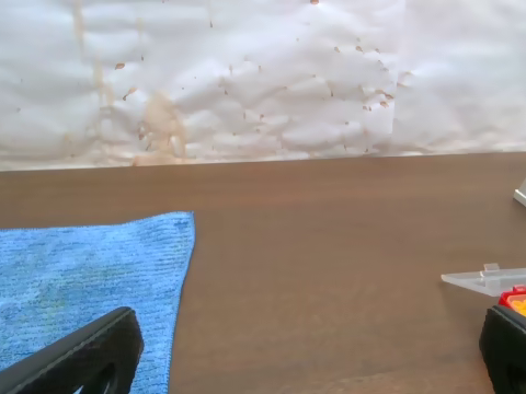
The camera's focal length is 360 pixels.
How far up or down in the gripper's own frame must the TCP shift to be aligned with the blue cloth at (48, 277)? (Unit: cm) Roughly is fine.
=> 15cm down
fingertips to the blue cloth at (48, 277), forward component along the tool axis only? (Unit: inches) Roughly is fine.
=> 7in
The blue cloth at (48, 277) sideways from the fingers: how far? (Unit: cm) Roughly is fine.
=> 27cm to the left
